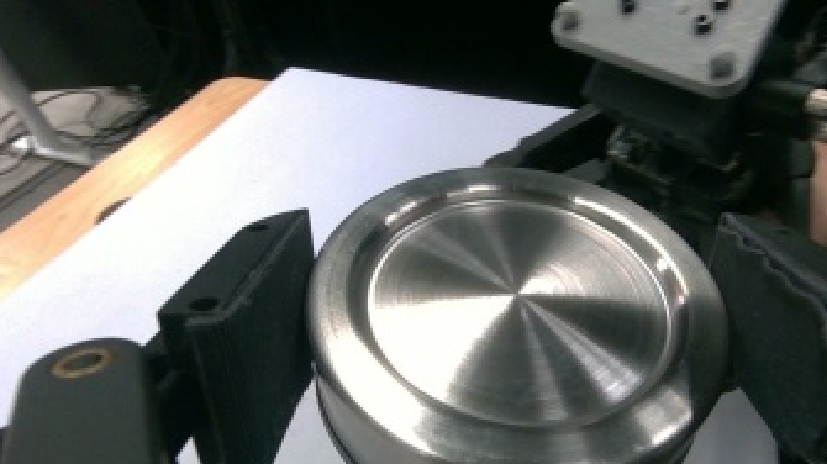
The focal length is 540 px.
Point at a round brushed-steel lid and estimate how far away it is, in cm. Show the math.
Position in the image: (517, 317)
Endpoints: (317, 355), (724, 355)
Size in pixels = 724 − 317 = 407 px
True size ≈ 6.5 cm
Distance = focal length × true size ÷ size in pixels = 540 × 6.5 ÷ 407 = 8.6 cm
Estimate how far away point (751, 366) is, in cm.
9.2
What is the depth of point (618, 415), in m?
0.08
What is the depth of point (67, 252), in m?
0.40
